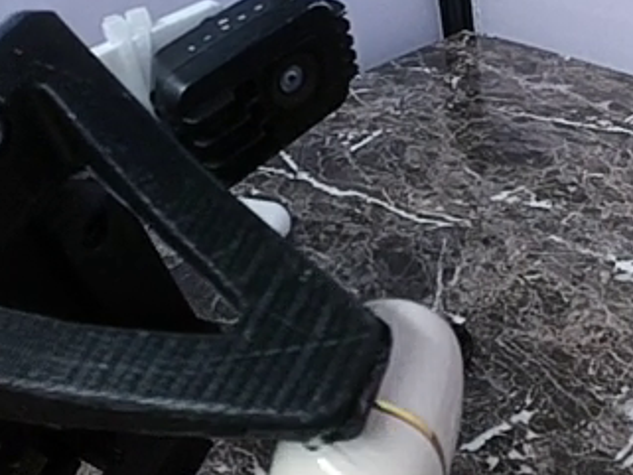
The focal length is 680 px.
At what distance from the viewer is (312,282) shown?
79mm

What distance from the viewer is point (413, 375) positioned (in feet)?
0.280

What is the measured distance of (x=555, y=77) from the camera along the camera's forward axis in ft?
1.992

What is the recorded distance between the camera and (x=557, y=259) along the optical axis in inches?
15.50

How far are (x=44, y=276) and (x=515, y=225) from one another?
355 mm

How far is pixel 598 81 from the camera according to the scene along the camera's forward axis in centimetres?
58.3

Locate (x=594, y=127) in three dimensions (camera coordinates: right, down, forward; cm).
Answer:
(22.7, -8.8, 51.5)

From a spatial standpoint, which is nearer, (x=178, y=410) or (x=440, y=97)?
(x=178, y=410)

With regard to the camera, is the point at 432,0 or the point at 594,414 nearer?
the point at 594,414

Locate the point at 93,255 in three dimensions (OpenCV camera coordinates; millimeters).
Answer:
(-44, 4, 129)

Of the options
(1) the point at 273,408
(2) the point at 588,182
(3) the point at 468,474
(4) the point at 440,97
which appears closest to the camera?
(1) the point at 273,408

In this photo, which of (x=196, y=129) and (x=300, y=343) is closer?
(x=300, y=343)

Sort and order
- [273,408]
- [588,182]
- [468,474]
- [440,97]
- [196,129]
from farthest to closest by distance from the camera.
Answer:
1. [440,97]
2. [588,182]
3. [468,474]
4. [196,129]
5. [273,408]

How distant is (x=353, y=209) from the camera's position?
0.483m

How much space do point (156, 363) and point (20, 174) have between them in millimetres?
43

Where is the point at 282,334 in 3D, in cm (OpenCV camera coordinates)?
(-0.4, 1.1, 7.5)

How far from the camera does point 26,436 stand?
0.127m

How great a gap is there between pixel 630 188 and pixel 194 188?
42.3cm

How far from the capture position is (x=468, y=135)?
0.542 m

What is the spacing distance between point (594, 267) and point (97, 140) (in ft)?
1.156

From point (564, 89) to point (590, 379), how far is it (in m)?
0.348

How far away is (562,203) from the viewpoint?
0.439 m
